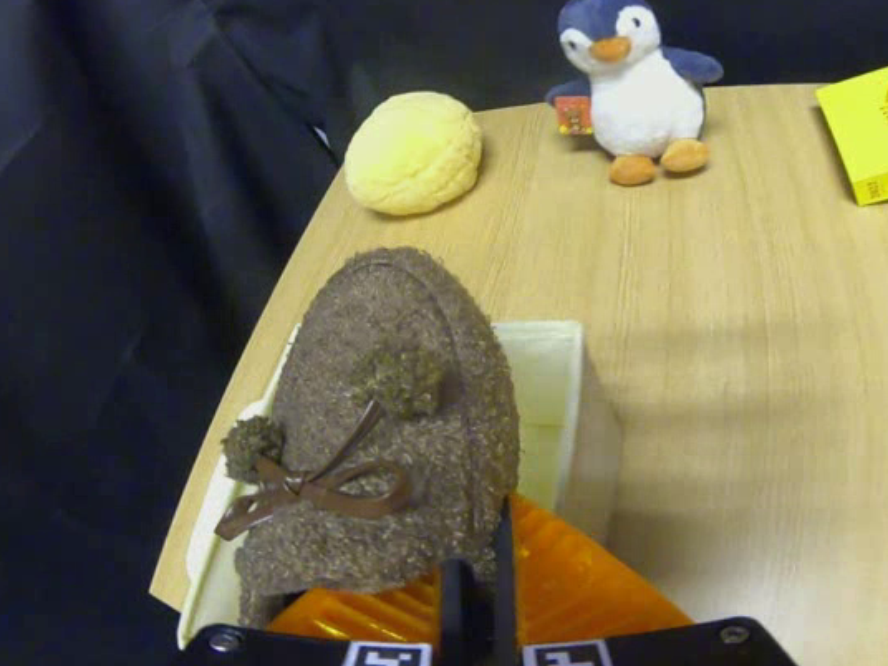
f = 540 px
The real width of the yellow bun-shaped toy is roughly 0.155 meters.
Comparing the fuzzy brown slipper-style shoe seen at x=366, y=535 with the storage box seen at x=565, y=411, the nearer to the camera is the fuzzy brown slipper-style shoe.
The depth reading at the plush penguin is 0.488 meters.
